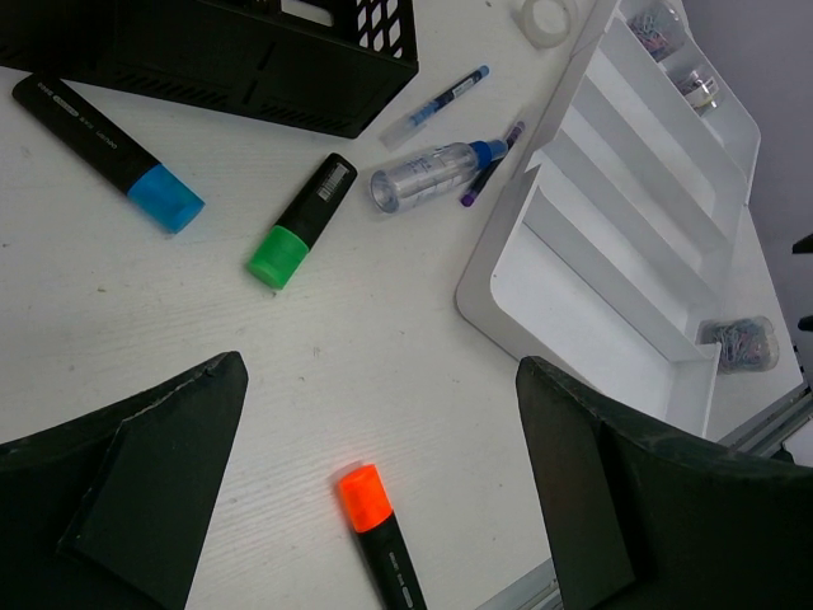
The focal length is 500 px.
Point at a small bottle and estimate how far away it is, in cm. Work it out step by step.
Location: (422, 178)
Edge pixels: (432, 152), (447, 191)
Apparent size = √((447 − 432)² + (191 − 152)²) = 42 px
Real size ≈ 3.1 cm
Depth = focal length × real size / apparent size = 500 × 3.1 / 42 = 36.9 cm
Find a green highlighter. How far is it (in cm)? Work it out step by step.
Location: (297, 229)
Edge pixels: (288, 209), (322, 233)
Apparent size = √((322 − 288)² + (233 − 209)²) = 42 px
Real size ≈ 2.6 cm
Depth = focal length × real size / apparent size = 500 × 2.6 / 42 = 31.0 cm
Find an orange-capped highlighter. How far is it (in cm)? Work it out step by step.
Location: (362, 492)
Edge pixels: (362, 550), (401, 535)
Apparent size = √((401 − 362)² + (550 − 535)²) = 42 px
Real size ≈ 2.6 cm
Depth = focal length × real size / apparent size = 500 × 2.6 / 42 = 31.0 cm
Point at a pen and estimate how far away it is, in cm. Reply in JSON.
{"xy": [416, 120], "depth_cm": 38.9}
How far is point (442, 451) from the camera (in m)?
0.356
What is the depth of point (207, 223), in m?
0.301
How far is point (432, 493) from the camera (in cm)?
34.6
